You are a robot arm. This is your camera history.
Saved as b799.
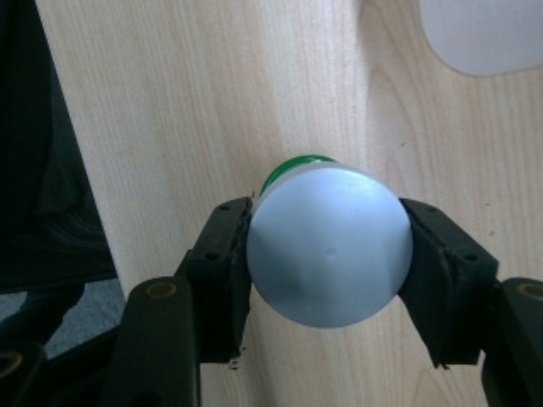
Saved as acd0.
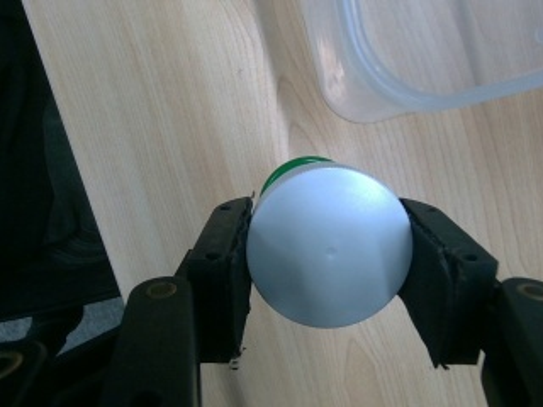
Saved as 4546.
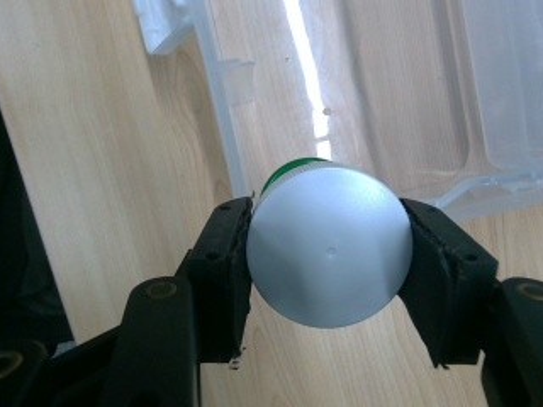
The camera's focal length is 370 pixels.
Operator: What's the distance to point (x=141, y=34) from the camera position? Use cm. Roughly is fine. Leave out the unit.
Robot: 27
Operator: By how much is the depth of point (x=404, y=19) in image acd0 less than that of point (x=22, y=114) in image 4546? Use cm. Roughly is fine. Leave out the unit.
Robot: 5
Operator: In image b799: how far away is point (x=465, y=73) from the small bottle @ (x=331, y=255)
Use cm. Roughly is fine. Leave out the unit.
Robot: 12
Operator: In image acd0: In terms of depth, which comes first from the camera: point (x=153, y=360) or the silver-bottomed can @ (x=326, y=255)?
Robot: point (x=153, y=360)
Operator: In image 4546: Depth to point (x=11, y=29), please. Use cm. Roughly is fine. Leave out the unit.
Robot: 26
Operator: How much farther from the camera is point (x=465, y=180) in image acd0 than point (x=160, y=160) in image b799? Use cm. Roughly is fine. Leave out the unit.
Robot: 7
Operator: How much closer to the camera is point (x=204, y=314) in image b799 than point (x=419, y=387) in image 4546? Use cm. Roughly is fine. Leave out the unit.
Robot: 22
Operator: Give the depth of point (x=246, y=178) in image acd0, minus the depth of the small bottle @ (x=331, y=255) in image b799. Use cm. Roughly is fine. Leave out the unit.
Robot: 15
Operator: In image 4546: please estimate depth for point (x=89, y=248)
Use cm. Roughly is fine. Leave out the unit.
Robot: 28
